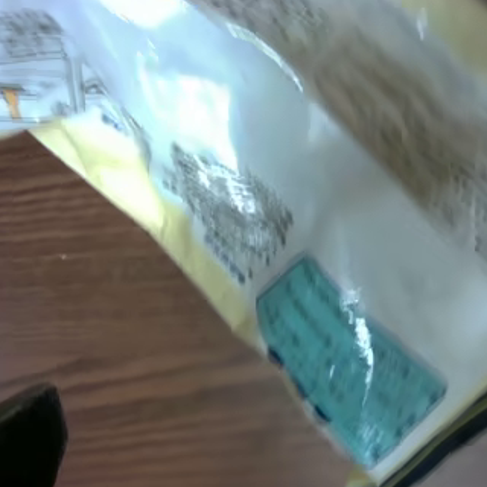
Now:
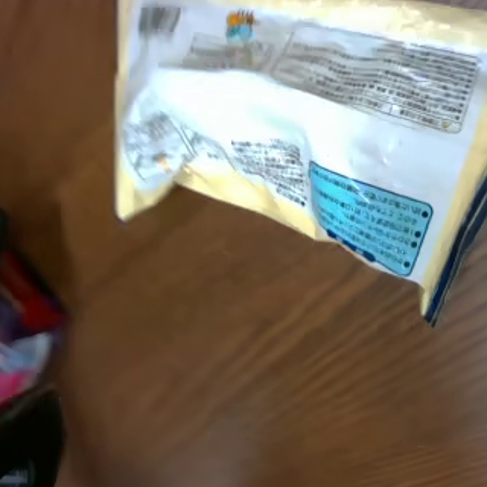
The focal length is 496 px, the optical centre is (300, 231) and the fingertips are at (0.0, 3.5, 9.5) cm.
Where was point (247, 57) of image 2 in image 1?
[280, 18]
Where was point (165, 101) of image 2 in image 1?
[71, 2]
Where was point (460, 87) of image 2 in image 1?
out of view
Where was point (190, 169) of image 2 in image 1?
[59, 125]
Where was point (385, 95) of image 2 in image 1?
[469, 213]
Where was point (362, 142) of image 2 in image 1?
[405, 266]
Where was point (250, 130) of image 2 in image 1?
[222, 136]
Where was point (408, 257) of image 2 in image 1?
[382, 447]
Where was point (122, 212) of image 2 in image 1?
out of view
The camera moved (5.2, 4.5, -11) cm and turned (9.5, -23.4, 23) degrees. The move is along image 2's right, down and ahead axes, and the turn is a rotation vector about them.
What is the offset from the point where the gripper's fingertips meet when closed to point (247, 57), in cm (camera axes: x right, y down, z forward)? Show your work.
Same point in image 1: (280, 18)
Lens distortion: small
With the camera's turn undone = (280, 18) rotated by (-9.5, 23.4, -23) degrees = (414, 87)
Shift in x = 414 − 247 = 167 px
Pixels from centre = 414 − 300 = 114 px
Depth = (focal length × move right − pixels from centre × move ahead) / shift = (496 × 5.2 − 114 × (-11)) / 167 = (2579.2 − (-1254)) / 167 = 3833.2 / 167 = 23.0 cm
Right of the camera = (x − centre x) × depth / focal length = (247 − 300) × 23.0 / 496 = -2.5 cm
Down from the camera = (y − centre y) × depth / focal length = (57 − 231) × 23.0 / 496 = -8.1 cm
Offset = (right, down, depth) − fingertips = (-2.5, -8.1, 23.0) − (0.0, 3.5, 9.5) = (-2.5, -11.6, 13.5) cm
Between the fingers? no
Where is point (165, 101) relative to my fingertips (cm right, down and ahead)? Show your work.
Same point in image 1: (71, 2)
Lens distortion: small
With the camera's turn undone = (71, 2) rotated by (-9.5, 23.4, -23) degrees = (245, 166)
Shift in x = 245 − 165 = 80 px
Pixels from centre = 245 − 300 = -55 px
Depth = (focal length × move right − pixels from centre × move ahead) / shift = (496 × 5.2 − (-55) × (-11)) / 80 = (2579.2 − 605) / 80 = 1974.2 / 80 = 24.7 cm
Right of the camera = (x − centre x) × depth / focal length = (165 − 300) × 24.7 / 496 = -6.7 cm
Down from the camera = (y − centre y) × depth / focal length = (101 − 231) × 24.7 / 496 = -6.5 cm
Offset = (right, down, depth) − fingertips = (-6.7, -6.5, 24.7) − (0.0, 3.5, 9.5) = (-6.7, -10.0, 15.2) cm
Between the fingers? no
